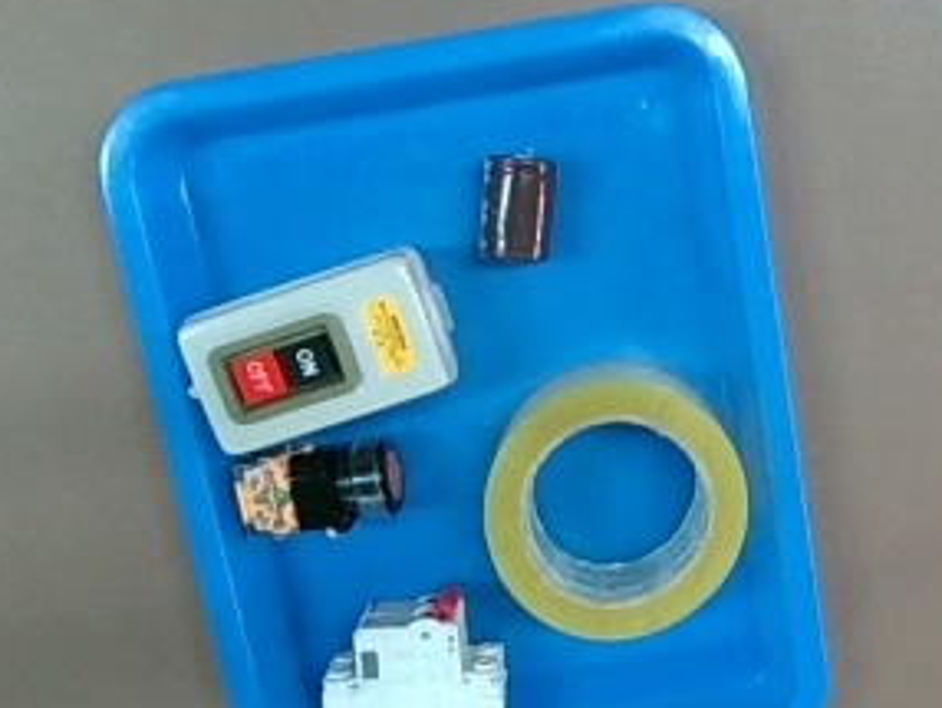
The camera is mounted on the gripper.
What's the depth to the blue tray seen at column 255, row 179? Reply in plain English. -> About 0.542 metres.
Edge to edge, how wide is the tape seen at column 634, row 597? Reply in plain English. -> Around 0.108 metres, I'd say.
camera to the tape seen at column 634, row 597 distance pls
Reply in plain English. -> About 0.546 metres.
